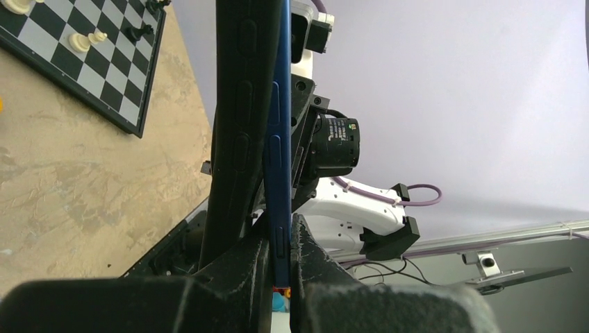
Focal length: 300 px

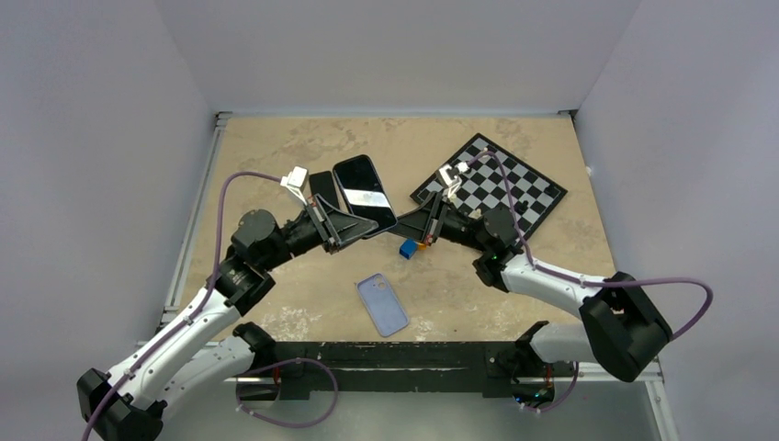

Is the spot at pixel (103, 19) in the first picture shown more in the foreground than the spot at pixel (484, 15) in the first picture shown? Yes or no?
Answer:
yes
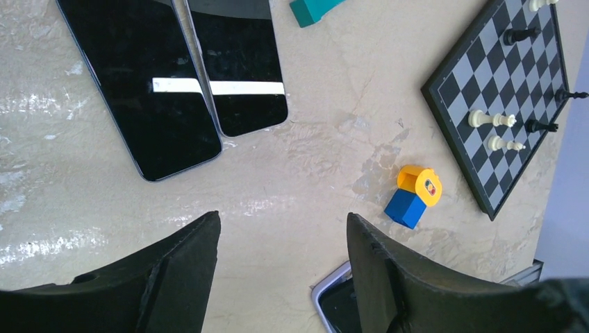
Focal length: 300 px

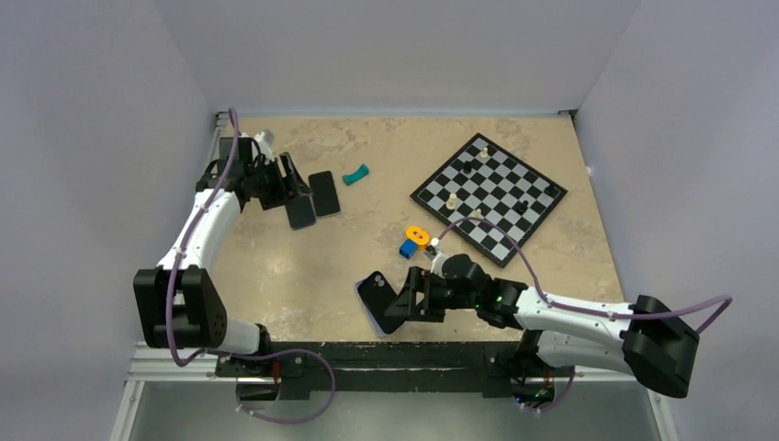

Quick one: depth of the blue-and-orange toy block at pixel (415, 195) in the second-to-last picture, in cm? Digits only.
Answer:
38.7
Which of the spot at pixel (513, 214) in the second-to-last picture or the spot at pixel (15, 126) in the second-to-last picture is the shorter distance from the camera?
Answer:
spot at pixel (15, 126) in the second-to-last picture
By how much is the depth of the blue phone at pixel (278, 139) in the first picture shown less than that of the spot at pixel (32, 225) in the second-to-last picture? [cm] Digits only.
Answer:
12.5
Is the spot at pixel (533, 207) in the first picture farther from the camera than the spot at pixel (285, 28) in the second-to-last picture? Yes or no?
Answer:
yes
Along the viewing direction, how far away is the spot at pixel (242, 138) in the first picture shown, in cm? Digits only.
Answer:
8.6
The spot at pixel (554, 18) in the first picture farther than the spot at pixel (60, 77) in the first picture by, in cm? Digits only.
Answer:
27.3
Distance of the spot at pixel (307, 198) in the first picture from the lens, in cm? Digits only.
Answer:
38.0
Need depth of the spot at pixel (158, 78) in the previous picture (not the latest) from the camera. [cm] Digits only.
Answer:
22.8
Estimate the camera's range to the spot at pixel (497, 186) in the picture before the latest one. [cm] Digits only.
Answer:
51.5
